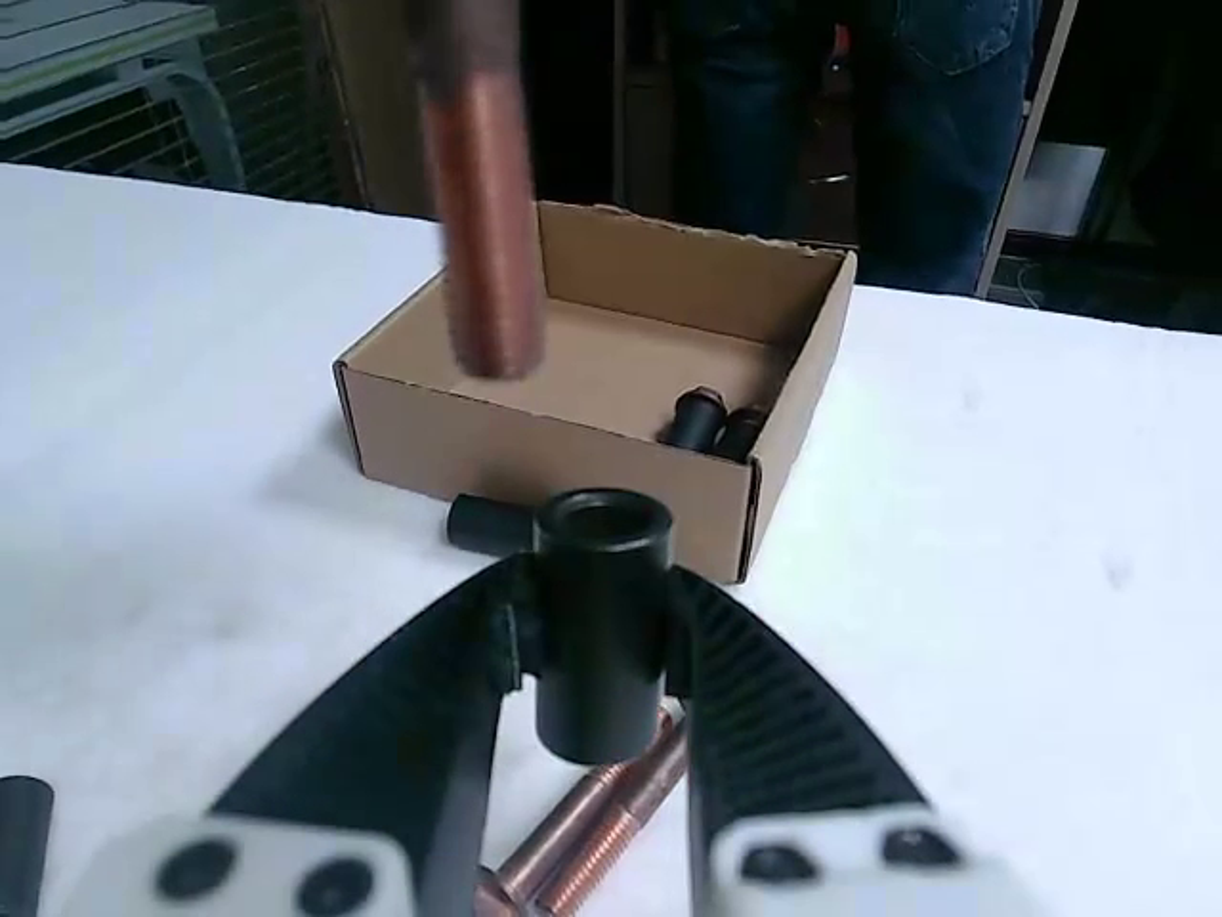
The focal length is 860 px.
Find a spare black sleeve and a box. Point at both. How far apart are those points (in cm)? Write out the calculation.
Spare black sleeve: pixel (487, 520), depth ≈ 29.4 cm
Box: pixel (575, 461), depth ≈ 29.0 cm
Offset in the image plane ≈ 3.6 cm
Depth offset = 29.4 - 29.0 = 0.4 cm
Total distance = √(offset in the image plane² + depth offset²) = √(3.6² + 0.4²) = 3.6 cm
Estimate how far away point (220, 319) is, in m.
0.41
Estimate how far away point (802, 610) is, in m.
0.28
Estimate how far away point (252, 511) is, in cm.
30.9
